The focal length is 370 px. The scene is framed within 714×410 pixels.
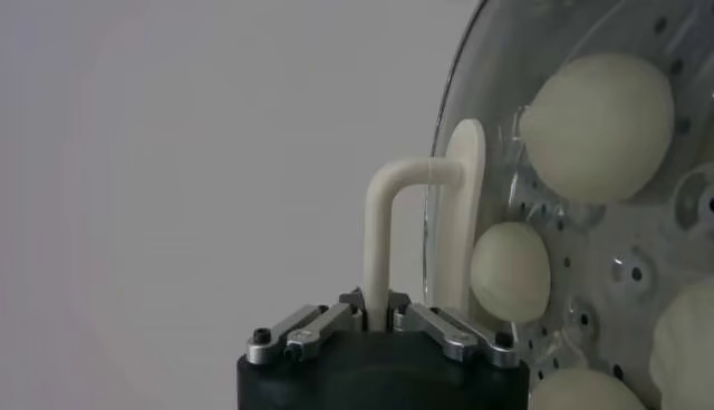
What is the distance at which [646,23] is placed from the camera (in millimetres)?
183

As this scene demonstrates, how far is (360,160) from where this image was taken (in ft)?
1.69

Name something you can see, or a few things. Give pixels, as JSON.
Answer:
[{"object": "lid handle", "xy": [385, 224]}, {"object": "glass lid", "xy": [447, 145]}]

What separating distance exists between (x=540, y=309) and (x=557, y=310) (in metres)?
0.01

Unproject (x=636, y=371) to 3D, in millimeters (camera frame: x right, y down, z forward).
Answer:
(143, 85, 187)

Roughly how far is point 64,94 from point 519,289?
0.61m

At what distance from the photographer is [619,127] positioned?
0.17m

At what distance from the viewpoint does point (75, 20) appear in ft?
1.60

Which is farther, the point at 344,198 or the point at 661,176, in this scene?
the point at 344,198

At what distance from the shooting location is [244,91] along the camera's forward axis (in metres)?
0.50

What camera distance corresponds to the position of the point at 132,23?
1.592 ft

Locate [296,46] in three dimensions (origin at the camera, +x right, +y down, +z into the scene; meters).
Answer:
(-0.084, -0.215, 0.490)

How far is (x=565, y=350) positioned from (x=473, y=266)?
3.14 inches

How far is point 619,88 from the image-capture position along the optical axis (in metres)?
0.17

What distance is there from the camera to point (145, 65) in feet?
1.61

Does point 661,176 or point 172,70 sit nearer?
point 661,176

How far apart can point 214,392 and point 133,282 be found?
20.5 cm

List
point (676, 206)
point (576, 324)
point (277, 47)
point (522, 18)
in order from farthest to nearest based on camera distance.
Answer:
point (277, 47)
point (576, 324)
point (522, 18)
point (676, 206)
